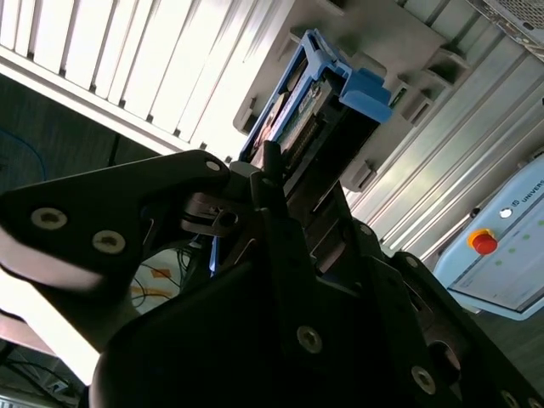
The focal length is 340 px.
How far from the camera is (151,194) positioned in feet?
0.292

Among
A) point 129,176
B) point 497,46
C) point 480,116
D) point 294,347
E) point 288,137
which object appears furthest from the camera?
point 480,116

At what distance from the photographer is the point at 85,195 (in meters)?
0.079

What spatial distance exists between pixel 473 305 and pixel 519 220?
181 millimetres

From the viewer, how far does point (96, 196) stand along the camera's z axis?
8.0cm

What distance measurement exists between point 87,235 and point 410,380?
0.073m

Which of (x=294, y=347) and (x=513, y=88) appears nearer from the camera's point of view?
(x=294, y=347)

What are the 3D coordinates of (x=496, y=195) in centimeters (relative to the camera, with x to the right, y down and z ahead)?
(30.0, -0.8, 44.3)

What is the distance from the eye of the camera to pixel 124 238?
0.240 ft

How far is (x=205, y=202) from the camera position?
0.106 metres

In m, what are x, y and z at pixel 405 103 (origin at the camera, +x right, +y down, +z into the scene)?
(0.165, -0.122, 0.412)

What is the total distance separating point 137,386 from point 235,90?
0.411 m

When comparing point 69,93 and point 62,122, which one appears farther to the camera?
point 62,122

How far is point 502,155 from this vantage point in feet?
1.486

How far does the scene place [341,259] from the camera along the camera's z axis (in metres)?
0.119

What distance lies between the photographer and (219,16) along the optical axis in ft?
1.255

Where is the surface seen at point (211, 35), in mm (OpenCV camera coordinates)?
(-70, -196, 393)

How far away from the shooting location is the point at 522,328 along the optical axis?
6.331 feet

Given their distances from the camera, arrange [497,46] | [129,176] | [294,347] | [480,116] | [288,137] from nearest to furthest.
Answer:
1. [294,347]
2. [129,176]
3. [288,137]
4. [497,46]
5. [480,116]

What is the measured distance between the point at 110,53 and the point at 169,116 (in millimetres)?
100

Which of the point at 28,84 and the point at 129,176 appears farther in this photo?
the point at 28,84

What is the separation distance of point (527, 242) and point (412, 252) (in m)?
0.160

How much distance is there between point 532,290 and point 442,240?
7.25 inches
